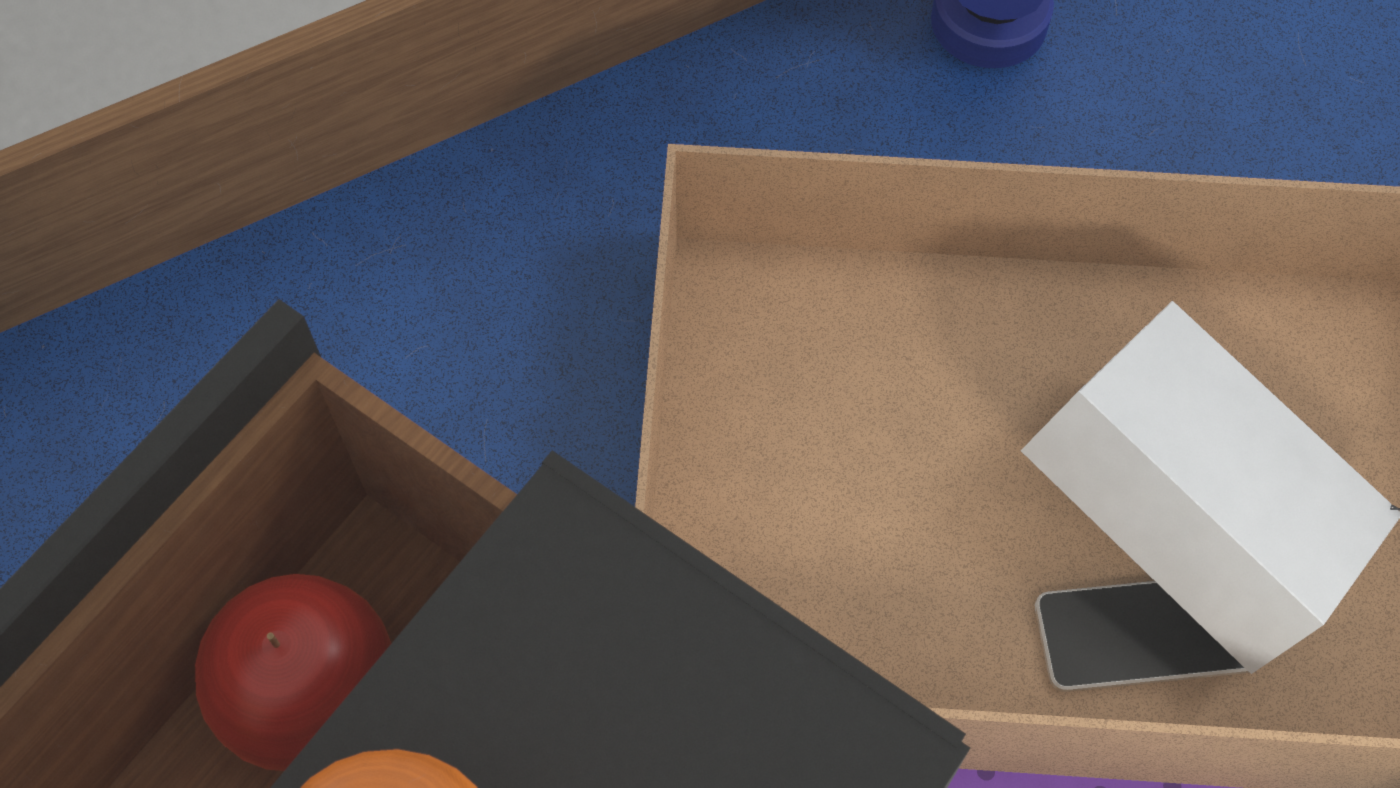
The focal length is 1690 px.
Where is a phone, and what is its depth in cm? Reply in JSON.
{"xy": [1124, 638], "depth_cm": 114.5}
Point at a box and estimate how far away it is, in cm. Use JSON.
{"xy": [1214, 488], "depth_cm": 106.9}
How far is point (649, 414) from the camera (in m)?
1.097
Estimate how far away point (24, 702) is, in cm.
57.0
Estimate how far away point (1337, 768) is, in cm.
105.3
